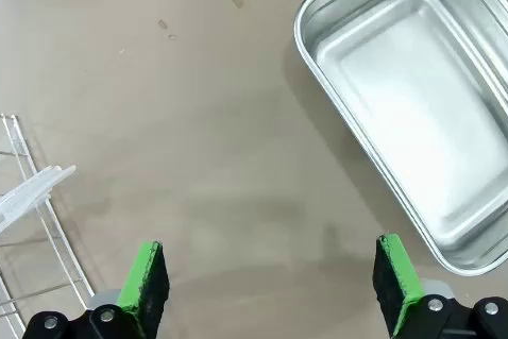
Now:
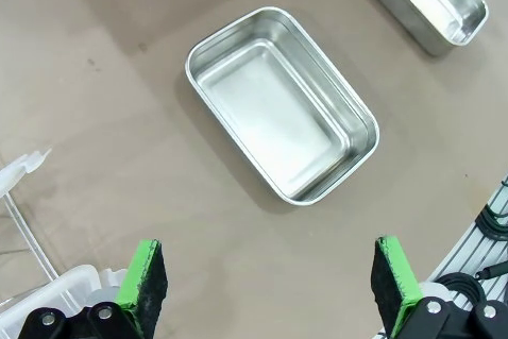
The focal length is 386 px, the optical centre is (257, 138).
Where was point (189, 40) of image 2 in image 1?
out of view
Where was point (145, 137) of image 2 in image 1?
[234, 137]
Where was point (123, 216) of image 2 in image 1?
[198, 251]
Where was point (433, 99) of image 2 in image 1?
out of view
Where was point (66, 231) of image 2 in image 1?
[120, 261]
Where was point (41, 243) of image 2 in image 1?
[89, 273]
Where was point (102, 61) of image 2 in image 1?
[176, 22]
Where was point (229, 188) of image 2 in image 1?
[358, 222]
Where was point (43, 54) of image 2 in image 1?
[98, 17]
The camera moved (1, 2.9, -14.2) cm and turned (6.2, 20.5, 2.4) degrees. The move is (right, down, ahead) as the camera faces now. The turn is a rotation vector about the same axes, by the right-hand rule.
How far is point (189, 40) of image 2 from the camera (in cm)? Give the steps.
Same point in image 1: out of view, so can't triangulate
Depth by eye: about 40.7 cm
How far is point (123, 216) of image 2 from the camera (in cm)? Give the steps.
Same point in image 1: (198, 251)
Lens distortion: too large to triangulate
Depth by eye: about 35.3 cm
